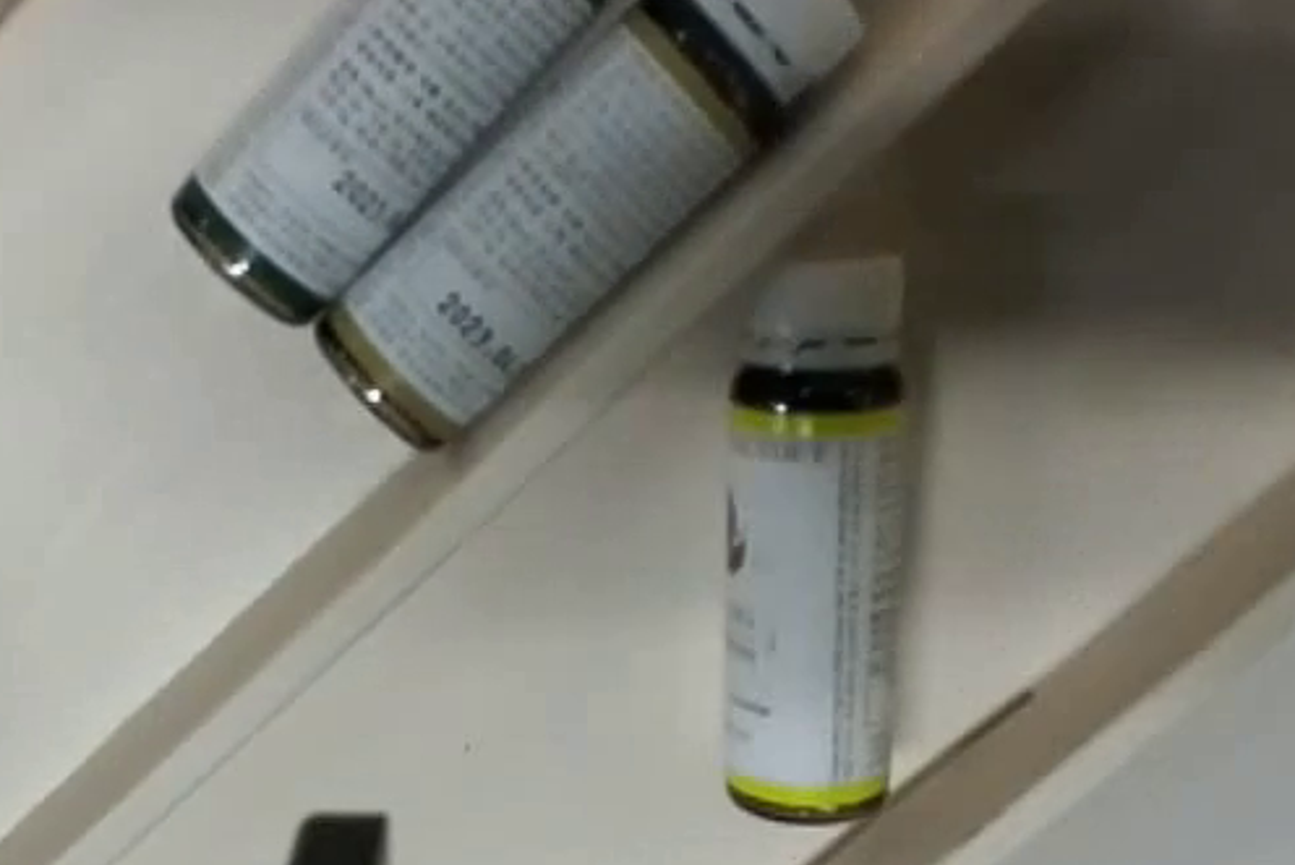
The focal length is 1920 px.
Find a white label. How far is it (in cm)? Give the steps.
Position in the image: (411, 74)
Opposite edges: (327, 33), (465, 156)
Size in pixels = √((465 − 327)² + (156 − 33)²) = 185 px
Actual size ≈ 2.3 cm
Depth = focal length × actual size ÷ size in pixels = 1920 × 2.3 ÷ 185 = 23.9 cm
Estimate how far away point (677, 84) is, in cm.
24.1
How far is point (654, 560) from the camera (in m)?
0.286
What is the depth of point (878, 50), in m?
0.248
